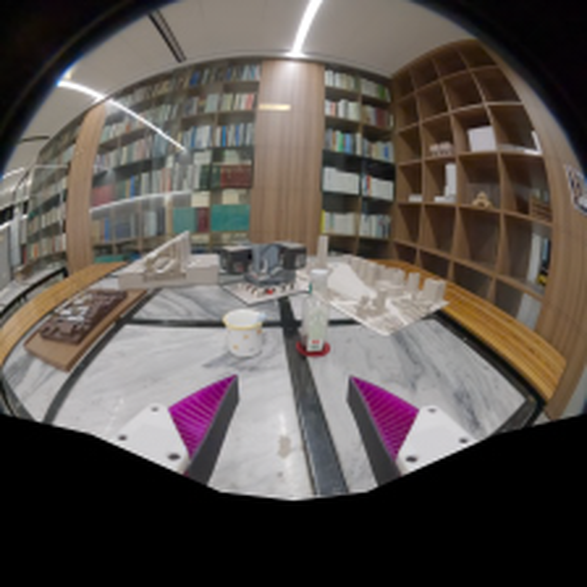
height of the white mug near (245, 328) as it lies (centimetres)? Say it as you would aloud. nine centimetres
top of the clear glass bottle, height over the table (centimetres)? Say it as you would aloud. twenty centimetres
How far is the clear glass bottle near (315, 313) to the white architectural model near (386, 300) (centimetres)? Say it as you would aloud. fifty-four centimetres
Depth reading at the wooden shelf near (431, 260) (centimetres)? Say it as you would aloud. two hundred twenty-eight centimetres
